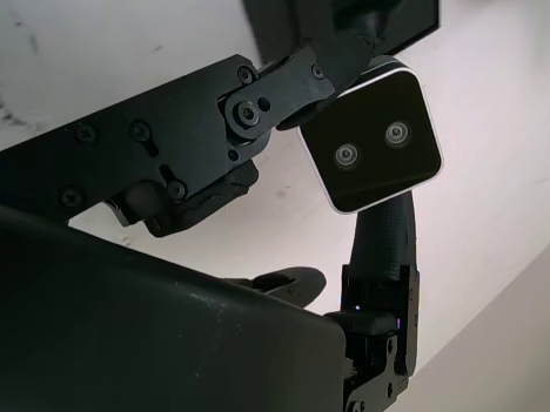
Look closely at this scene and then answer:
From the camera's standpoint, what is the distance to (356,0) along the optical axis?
20.6 centimetres

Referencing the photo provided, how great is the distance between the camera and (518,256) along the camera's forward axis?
1.935 feet

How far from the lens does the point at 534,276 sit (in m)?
0.63

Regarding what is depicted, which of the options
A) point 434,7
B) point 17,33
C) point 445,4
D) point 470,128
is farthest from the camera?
point 470,128

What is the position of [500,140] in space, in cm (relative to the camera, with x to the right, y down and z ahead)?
(19.9, -5.8, 39.4)

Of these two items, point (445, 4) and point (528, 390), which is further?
point (528, 390)

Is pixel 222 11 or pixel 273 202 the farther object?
pixel 273 202

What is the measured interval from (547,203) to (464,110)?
0.29 meters

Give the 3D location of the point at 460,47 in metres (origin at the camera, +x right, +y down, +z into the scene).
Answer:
(0.122, -0.105, 0.295)

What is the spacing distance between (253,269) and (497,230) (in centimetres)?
33.1

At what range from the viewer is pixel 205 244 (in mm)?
264

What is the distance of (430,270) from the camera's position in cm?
45.4

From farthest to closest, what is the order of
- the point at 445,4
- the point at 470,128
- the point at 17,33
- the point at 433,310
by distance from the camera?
the point at 433,310 > the point at 470,128 > the point at 445,4 > the point at 17,33

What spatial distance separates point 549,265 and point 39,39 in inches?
26.90

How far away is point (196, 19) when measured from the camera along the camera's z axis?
7.70 inches

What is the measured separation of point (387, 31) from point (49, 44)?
137 millimetres

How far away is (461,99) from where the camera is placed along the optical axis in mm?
328

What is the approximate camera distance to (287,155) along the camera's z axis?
26.4cm

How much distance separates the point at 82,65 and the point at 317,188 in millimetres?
156

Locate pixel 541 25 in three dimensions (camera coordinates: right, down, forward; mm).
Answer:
(201, -137, 333)

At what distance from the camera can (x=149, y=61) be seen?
195 mm

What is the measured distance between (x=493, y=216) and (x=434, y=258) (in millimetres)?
90
